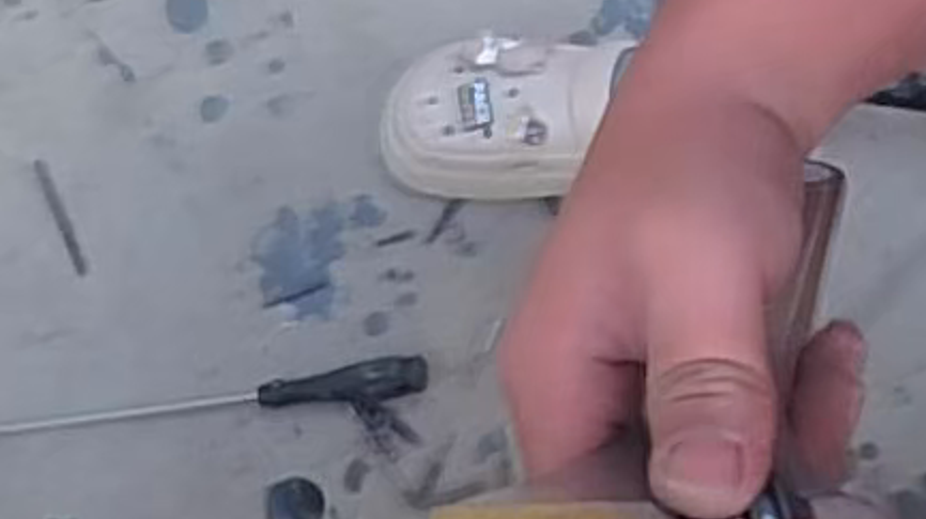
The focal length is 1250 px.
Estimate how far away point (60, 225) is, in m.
0.907
